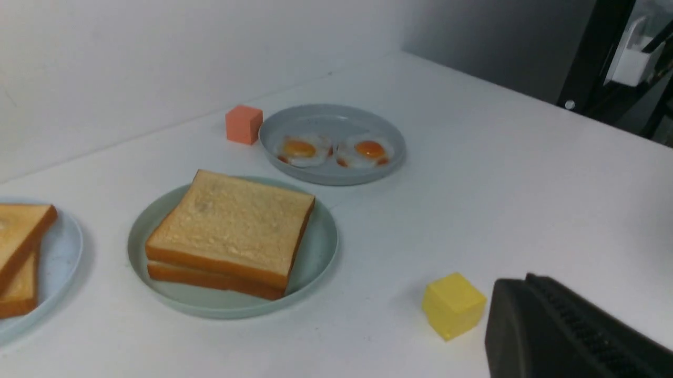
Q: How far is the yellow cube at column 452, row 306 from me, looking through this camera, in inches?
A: 14.5 in
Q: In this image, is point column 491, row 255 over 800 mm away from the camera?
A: No
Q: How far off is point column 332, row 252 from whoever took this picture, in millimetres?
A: 437 mm
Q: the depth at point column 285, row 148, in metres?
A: 0.588 m
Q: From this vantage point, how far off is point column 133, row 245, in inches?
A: 16.6 in
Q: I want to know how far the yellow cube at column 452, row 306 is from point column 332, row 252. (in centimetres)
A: 12.1 cm
